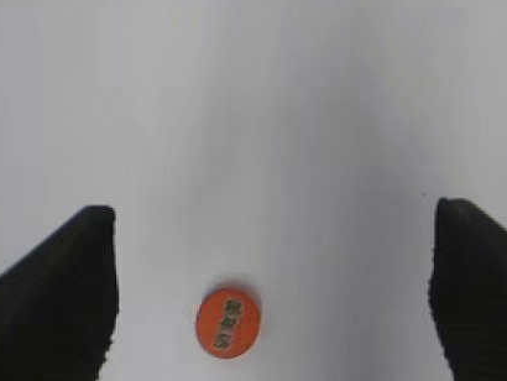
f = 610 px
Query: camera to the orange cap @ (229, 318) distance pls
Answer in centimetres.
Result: 25.9 centimetres
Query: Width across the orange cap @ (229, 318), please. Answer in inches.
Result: 1.0 inches
